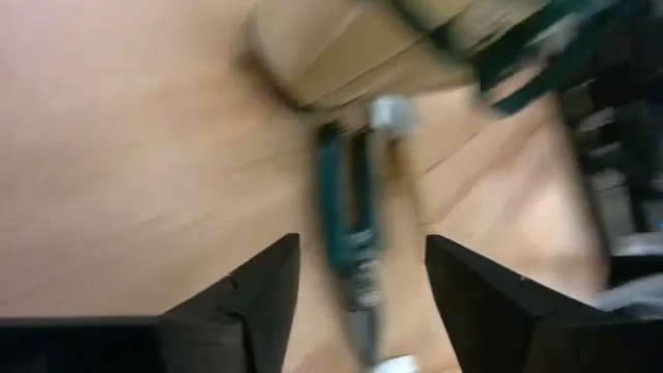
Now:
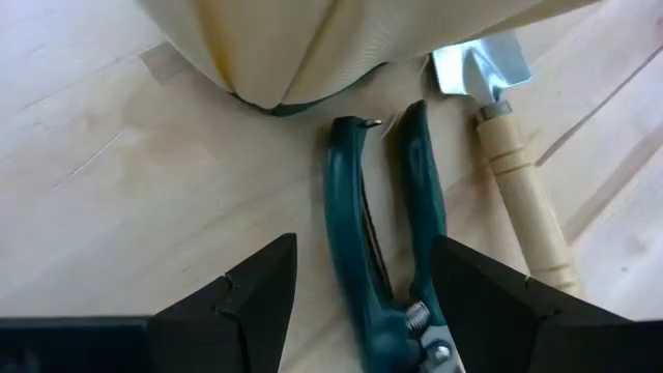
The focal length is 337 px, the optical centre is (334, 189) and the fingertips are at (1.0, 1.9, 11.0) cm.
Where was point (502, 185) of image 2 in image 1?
[406, 182]
